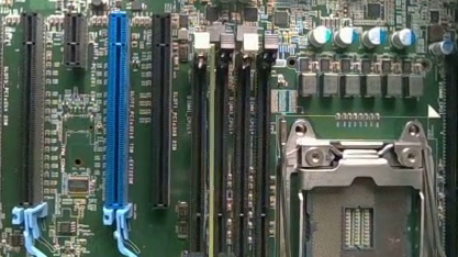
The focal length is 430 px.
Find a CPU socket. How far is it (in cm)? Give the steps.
Pixel: (360, 218)
Endpoints: (281, 224), (437, 227)
Size in the image = sqrt((437 - 281)^2 + (227 - 224)^2) = 156 px
Physical size ≈ 7.8 cm
Depth = focal length * physical size / size in the image = 430 * 7.8 / 156 = 21.5 cm
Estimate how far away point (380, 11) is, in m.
0.215
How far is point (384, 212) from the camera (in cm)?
21.0
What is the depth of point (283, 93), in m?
0.213
